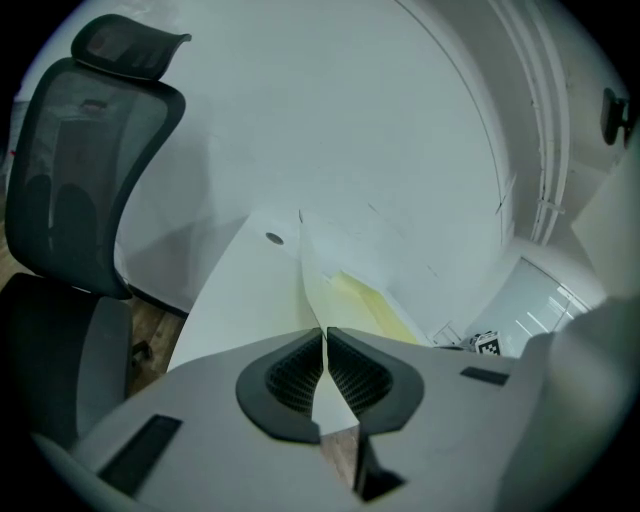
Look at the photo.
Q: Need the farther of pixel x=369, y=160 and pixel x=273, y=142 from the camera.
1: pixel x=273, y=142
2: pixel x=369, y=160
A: 2
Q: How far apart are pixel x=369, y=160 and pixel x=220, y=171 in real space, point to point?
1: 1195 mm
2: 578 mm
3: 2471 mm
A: 2
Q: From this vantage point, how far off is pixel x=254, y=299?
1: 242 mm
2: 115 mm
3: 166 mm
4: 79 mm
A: 1
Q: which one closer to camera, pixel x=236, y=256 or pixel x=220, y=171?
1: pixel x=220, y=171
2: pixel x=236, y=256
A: 2
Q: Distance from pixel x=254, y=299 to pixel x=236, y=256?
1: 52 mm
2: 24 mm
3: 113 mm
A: 3
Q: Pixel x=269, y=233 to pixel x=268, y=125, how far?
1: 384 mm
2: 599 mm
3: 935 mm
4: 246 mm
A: 1
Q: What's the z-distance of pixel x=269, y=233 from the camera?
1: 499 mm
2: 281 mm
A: 1
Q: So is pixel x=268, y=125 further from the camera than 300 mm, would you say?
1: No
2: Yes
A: 2
